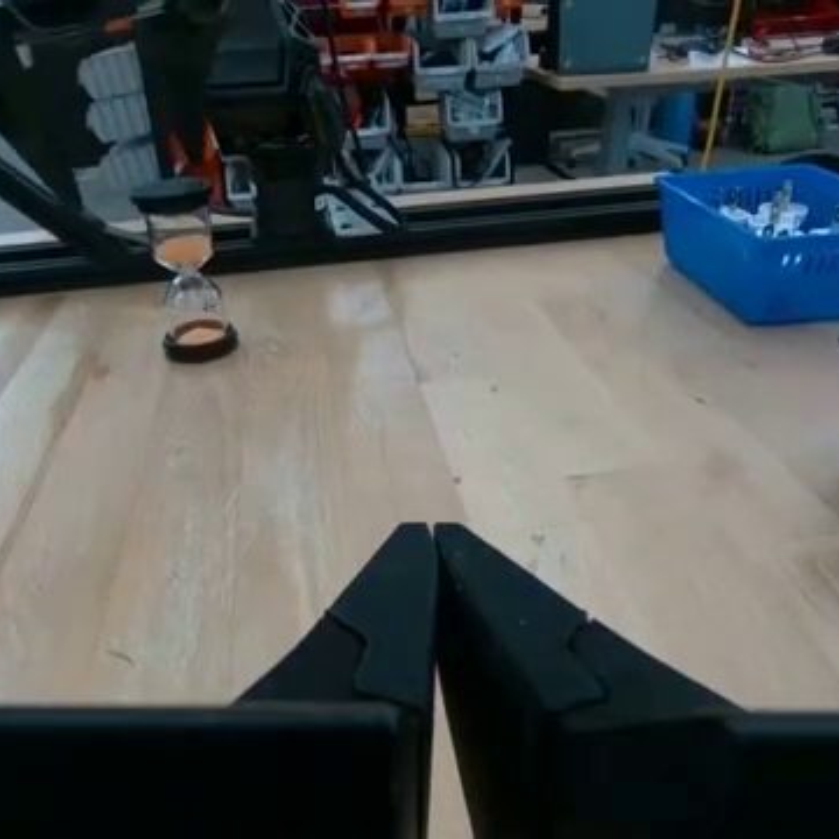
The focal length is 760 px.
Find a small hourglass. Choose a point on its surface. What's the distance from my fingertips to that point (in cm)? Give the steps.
Where the fingertips would meet: pixel (427, 554), depth ≈ 10.9 cm
Small hourglass: pixel (173, 199), depth ≈ 40.8 cm
Forward = object depth - fingertip depth = 40.8 - 10.9 = 29.9 cm
Right of the fingertips ≈ -10.7 cm
Down from the fingertips ≈ -14.0 cm
Total distance = sqrt(forward^2 + right^2 + down^2) = sqrt(29.9^2 + (-10.7)^2 + (-14.0)^2) = 34.7 cm
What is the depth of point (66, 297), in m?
0.576
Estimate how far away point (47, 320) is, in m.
0.535
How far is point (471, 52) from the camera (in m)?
2.011
